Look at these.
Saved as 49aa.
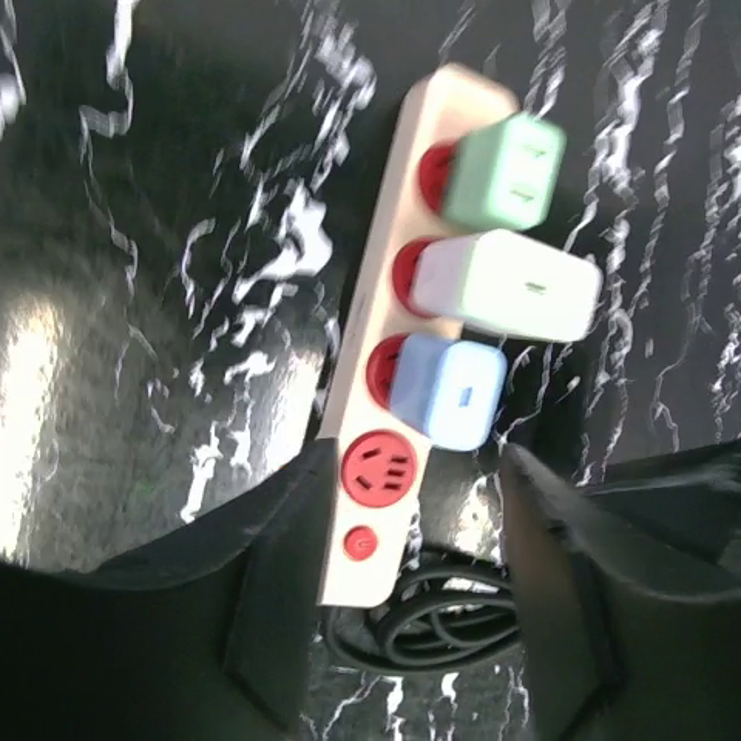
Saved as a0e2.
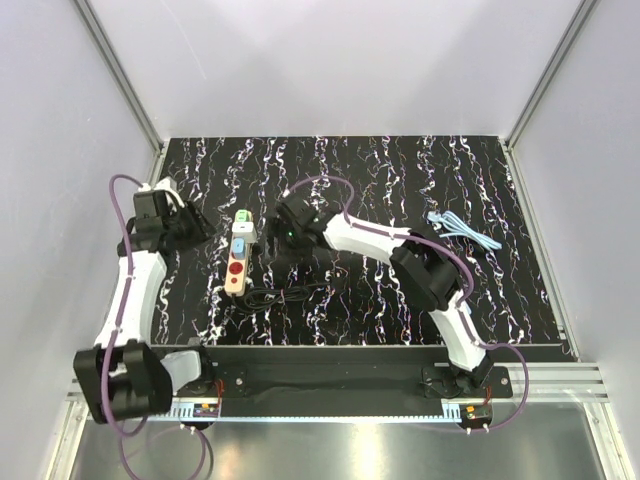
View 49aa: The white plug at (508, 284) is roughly 4.0 centimeters across.
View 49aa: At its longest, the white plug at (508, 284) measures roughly 7.5 centimeters.
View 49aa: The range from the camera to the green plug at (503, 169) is 22.9 centimeters.
